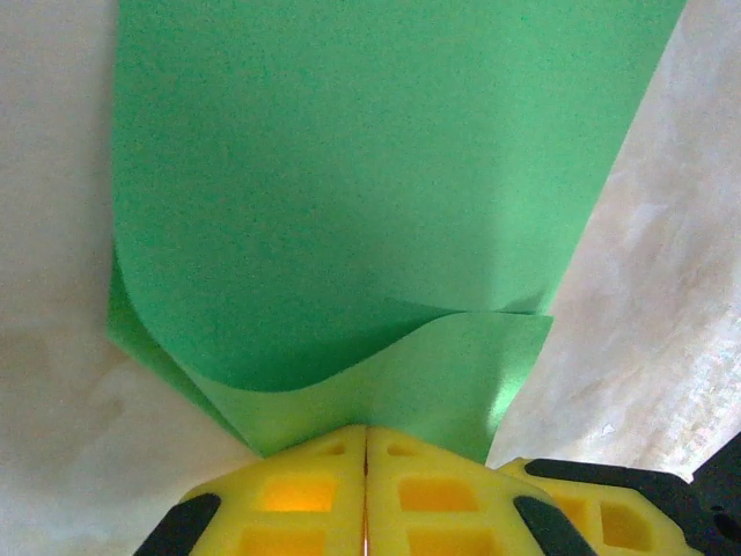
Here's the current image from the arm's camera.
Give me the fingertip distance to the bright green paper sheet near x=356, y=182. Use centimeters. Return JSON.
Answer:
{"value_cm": 5.5}
